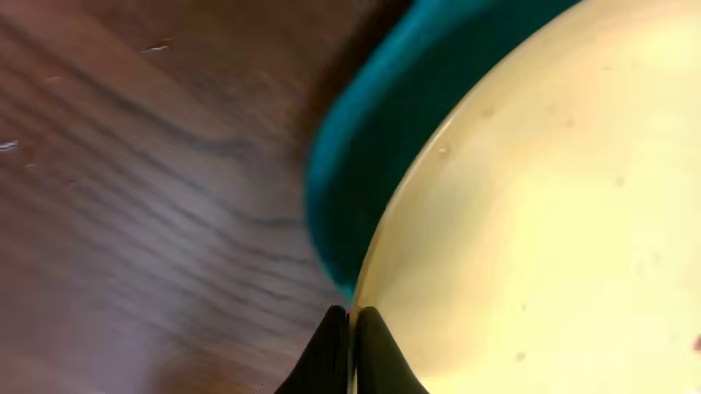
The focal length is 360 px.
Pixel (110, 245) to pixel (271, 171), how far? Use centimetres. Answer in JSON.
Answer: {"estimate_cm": 6.0}
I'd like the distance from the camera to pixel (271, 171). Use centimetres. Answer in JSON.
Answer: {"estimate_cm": 10.9}
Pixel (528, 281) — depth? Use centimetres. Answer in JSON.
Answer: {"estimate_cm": 11.3}
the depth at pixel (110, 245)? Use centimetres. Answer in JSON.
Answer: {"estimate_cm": 11.5}
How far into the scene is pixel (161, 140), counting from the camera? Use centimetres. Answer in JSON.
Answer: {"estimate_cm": 10.4}
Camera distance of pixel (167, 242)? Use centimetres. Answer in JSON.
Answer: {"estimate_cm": 11.6}
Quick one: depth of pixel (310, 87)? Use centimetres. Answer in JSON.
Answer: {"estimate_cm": 10.0}
